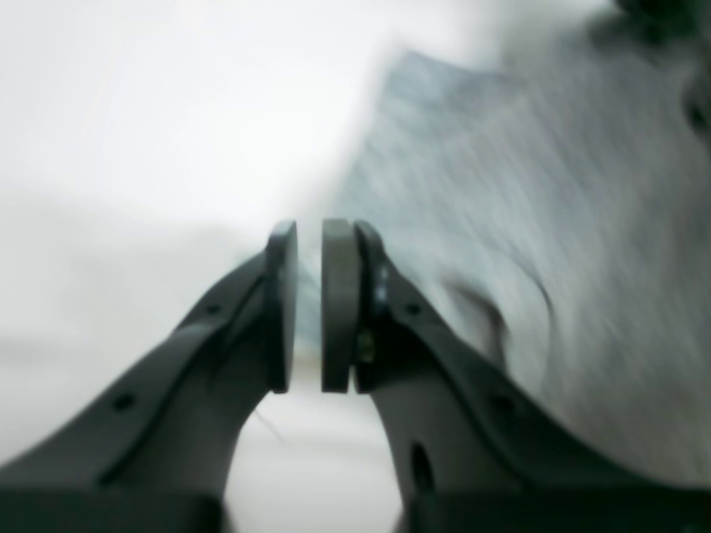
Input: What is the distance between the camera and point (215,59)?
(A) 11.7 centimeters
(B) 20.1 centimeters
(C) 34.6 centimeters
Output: B
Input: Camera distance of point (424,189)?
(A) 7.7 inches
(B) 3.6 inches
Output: A
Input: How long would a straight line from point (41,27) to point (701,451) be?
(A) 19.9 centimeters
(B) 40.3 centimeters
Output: B
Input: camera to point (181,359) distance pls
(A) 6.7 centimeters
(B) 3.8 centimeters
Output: A
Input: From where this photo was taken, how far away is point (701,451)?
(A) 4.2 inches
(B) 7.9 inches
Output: B
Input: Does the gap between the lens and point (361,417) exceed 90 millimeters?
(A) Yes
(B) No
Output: A
